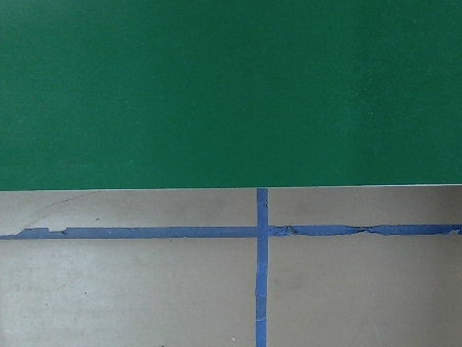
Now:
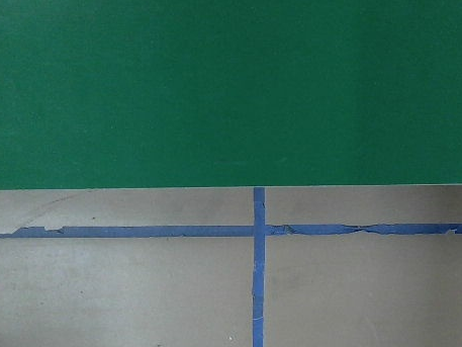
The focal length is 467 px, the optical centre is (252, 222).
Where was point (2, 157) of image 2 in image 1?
[7, 158]
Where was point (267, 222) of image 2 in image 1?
[270, 222]
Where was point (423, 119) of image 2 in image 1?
[425, 120]
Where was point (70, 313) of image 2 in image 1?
[74, 314]
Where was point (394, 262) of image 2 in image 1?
[397, 263]
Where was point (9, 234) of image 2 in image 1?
[13, 235]
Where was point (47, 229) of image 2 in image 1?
[50, 230]
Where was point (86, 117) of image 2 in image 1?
[90, 119]
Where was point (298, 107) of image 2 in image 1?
[301, 109]
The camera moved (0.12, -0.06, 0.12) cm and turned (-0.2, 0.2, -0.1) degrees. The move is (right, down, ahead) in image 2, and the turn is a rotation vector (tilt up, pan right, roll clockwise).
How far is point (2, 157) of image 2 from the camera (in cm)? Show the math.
Same point in image 1: (7, 158)
Lens distortion: small
Corrected for the turn = (7, 158) rotated by (0.2, -0.2, 0.1) degrees = (5, 156)
Shift in x = 5 - 2 = 3 px, too small to triangulate
Depth ~ 32.9 cm
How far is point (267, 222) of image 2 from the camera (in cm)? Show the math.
Same point in image 1: (270, 222)
Lens distortion: small
Corrected for the turn = (270, 222) rotated by (0.2, -0.2, 0.1) degrees = (268, 220)
Shift in y = 220 - 222 = -2 px, too small to triangulate
Depth ~ 42.0 cm
